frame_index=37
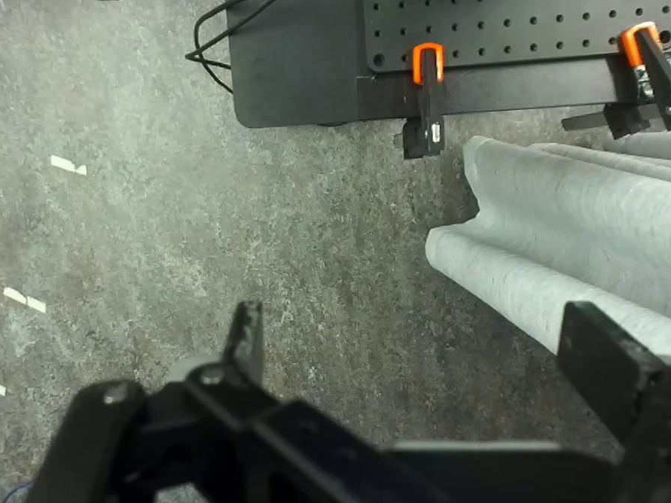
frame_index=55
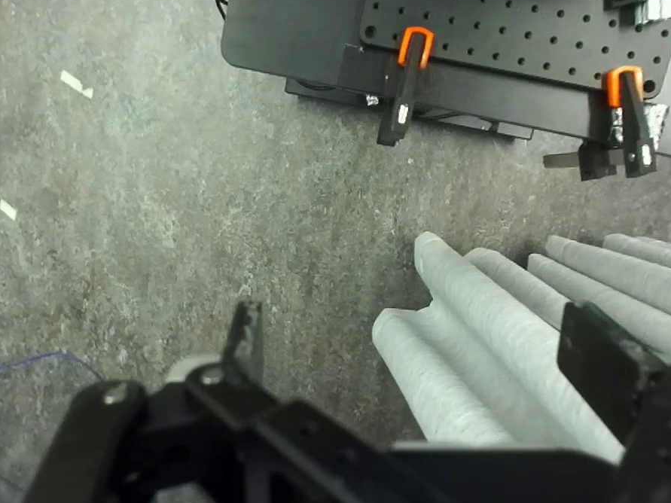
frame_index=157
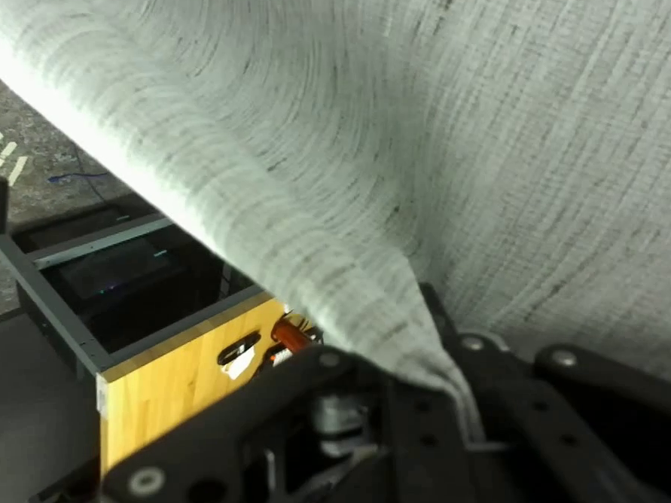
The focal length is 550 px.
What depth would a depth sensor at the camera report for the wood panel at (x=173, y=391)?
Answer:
5 ft
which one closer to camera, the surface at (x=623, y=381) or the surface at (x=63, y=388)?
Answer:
the surface at (x=623, y=381)
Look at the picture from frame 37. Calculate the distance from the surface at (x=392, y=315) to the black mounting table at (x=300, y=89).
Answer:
3 ft
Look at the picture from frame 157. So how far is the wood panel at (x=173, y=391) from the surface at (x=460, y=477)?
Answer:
5 ft
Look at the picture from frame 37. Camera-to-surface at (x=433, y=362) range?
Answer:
5 ft
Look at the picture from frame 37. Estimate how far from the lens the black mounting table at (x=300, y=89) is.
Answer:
2 ft
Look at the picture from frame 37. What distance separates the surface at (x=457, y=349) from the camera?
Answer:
5 ft
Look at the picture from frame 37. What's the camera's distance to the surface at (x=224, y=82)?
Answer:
5 ft
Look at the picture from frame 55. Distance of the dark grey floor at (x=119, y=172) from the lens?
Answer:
5 ft
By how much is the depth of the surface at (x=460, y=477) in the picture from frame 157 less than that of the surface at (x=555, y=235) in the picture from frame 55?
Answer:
5 ft
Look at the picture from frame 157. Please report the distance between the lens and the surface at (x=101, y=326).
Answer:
6 ft
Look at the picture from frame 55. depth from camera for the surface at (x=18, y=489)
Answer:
5 ft
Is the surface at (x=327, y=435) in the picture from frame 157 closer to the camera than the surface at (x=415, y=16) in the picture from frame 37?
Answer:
yes
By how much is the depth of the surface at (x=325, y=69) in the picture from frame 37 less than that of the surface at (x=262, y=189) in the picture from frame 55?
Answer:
3 ft
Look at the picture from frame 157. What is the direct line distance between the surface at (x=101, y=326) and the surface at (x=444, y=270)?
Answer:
6 ft
